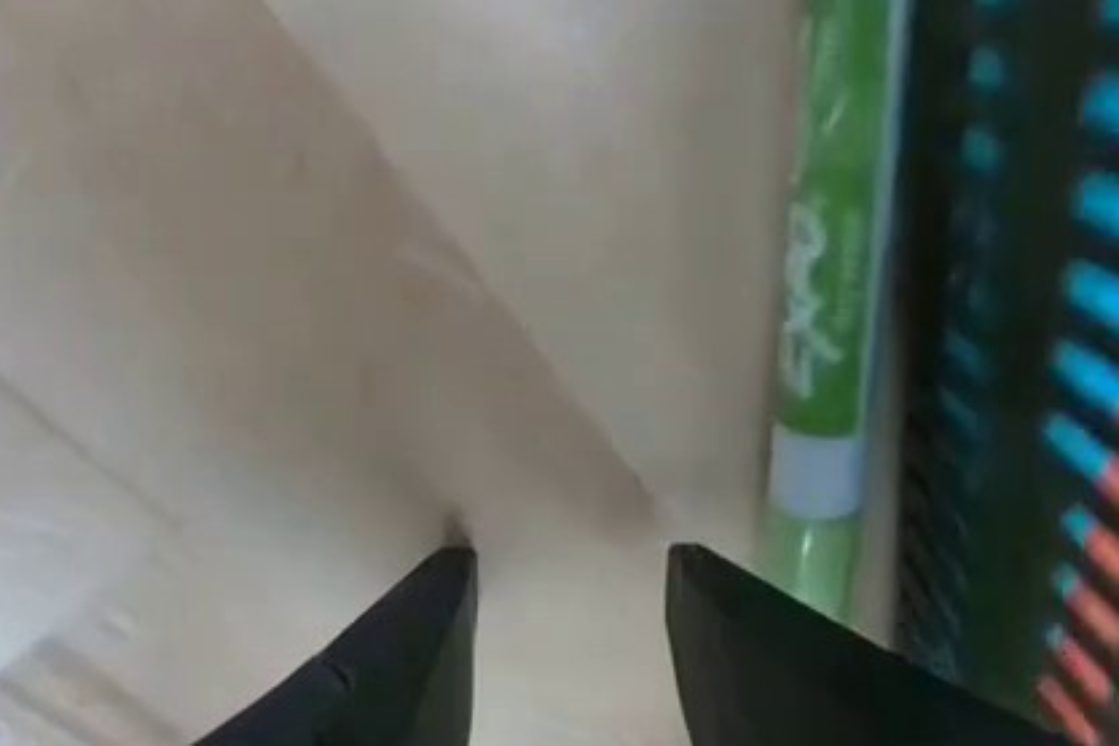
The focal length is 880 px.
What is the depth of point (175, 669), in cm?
11.1
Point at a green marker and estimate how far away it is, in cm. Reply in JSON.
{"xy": [833, 269], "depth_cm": 9.6}
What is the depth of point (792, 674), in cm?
7.1
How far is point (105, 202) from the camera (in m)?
0.08
